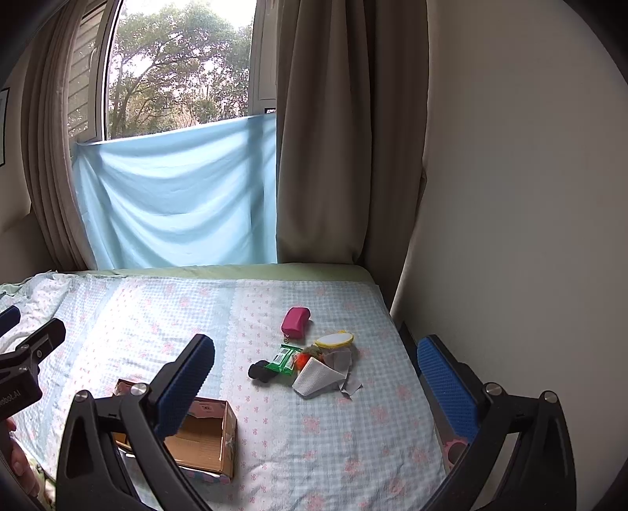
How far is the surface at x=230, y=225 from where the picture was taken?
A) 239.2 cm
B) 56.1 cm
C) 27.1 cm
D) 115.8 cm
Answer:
D
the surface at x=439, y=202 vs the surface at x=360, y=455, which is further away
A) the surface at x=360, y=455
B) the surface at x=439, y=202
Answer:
B
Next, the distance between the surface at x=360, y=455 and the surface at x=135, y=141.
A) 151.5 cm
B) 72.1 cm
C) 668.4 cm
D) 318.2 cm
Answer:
A
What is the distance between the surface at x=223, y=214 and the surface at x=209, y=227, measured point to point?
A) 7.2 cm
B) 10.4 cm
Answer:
B
